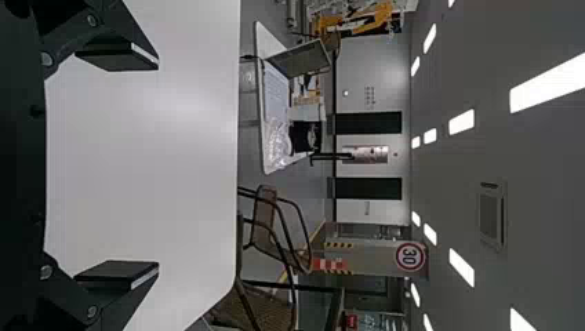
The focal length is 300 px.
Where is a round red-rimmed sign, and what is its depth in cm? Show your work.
Location: (411, 255)
Edge pixels: (396, 257), (425, 257)
Size in the image = 425 − 396 = 29 px
Real size ≈ 43.3 cm
Distance = focal length × real size / size in the image = 300 × 43.3 / 29 = 447.9 cm
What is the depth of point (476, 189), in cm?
438.0
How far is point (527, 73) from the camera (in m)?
3.036
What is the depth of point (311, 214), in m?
6.832
